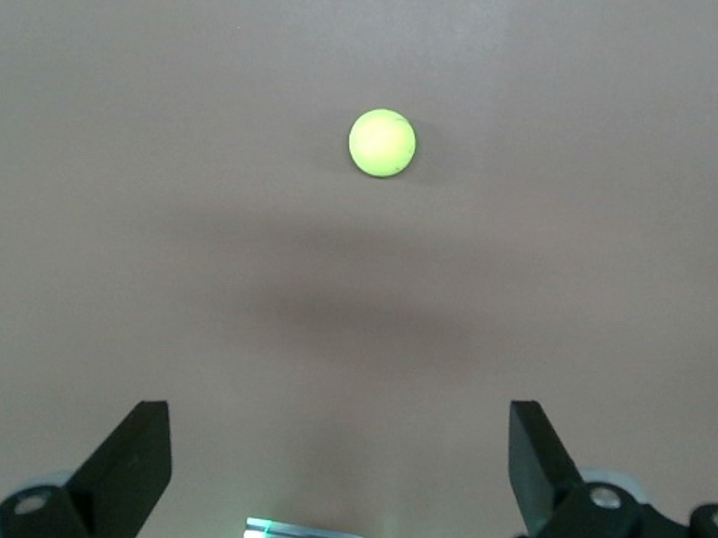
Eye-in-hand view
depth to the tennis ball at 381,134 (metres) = 0.551
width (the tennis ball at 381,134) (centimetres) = 6.4
